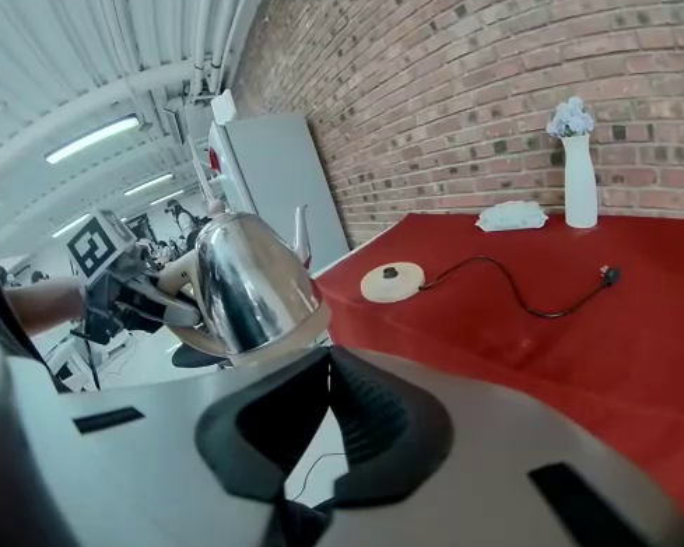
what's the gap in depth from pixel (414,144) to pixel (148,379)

82.3cm

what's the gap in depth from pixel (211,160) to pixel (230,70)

54.1cm

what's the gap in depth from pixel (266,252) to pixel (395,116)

51.9cm

